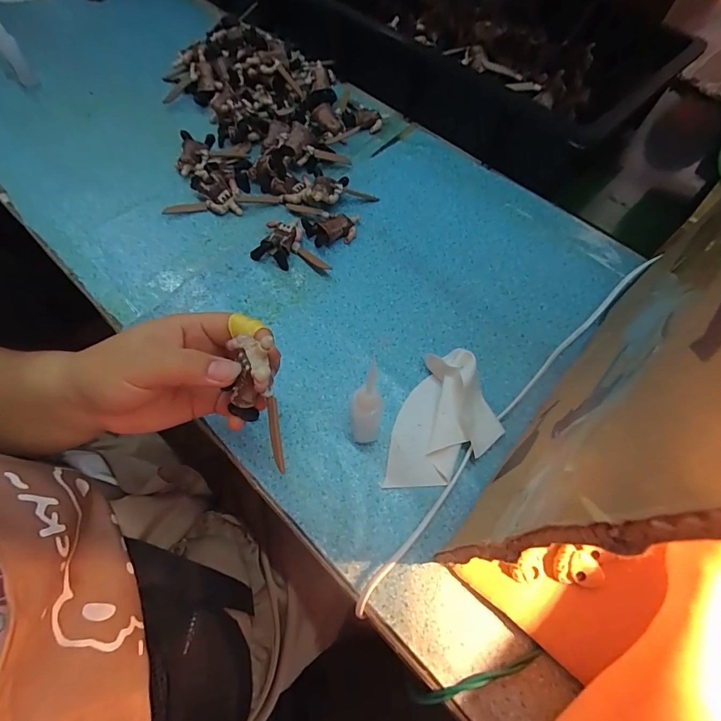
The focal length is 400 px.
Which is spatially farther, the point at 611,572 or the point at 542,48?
the point at 542,48

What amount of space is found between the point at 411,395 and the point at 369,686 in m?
0.74

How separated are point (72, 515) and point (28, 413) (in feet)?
0.24

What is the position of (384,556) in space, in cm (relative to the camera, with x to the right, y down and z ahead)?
(1.7, 13.7, 28.0)

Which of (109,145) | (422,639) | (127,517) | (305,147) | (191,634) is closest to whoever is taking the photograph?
(422,639)

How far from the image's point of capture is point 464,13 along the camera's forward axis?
1.696 ft

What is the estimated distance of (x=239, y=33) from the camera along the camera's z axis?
0.54m

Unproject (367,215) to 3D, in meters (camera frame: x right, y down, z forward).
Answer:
(0.008, -0.159, 0.438)

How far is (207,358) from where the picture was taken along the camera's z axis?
0.23m

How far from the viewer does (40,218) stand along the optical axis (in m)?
0.42

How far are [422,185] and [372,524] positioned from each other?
37.2 centimetres

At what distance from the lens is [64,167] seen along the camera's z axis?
46.1 centimetres

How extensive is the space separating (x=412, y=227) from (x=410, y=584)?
340mm

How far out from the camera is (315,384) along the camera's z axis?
0.34 meters

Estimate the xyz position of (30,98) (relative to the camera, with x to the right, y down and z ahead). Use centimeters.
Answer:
(-42.9, -34.0, 51.9)

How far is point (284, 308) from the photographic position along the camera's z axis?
0.38m

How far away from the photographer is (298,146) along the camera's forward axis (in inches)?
17.49

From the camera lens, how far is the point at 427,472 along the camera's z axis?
309mm

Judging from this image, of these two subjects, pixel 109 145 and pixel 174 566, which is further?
pixel 109 145

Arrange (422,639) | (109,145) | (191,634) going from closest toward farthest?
(422,639)
(191,634)
(109,145)

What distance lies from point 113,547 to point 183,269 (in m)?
0.25

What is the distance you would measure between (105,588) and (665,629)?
0.33 metres

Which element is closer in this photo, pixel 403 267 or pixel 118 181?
pixel 403 267
